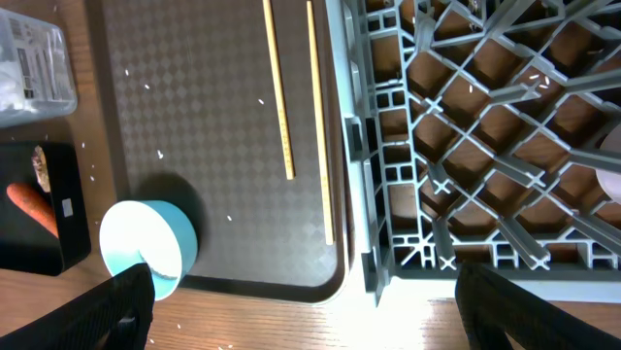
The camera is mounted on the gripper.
the dishwasher rack at column 361, row 136 side relative to gripper (left/right) = Right.
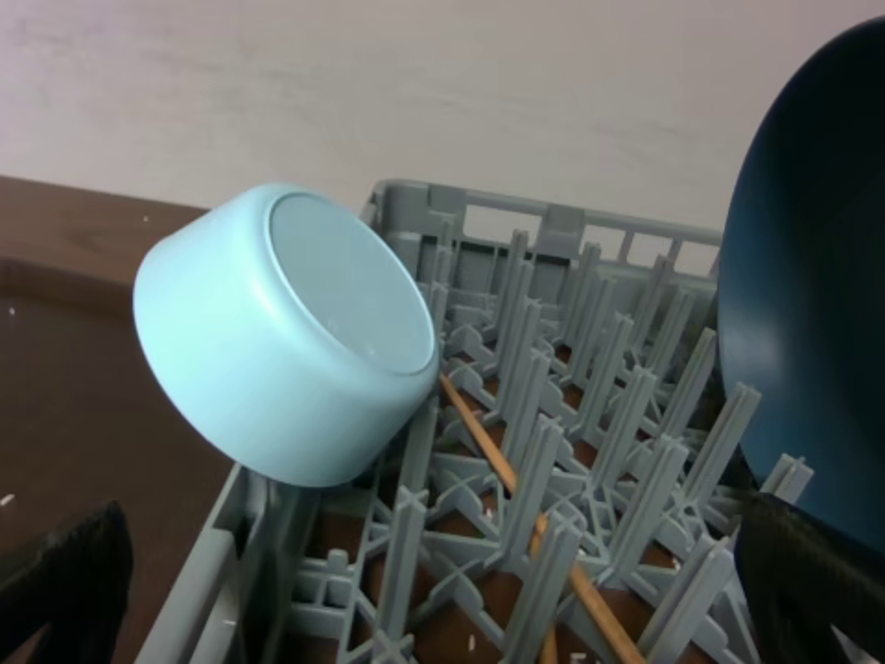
the white bowl at column 292, row 336 side relative to gripper (left/right) = Left.
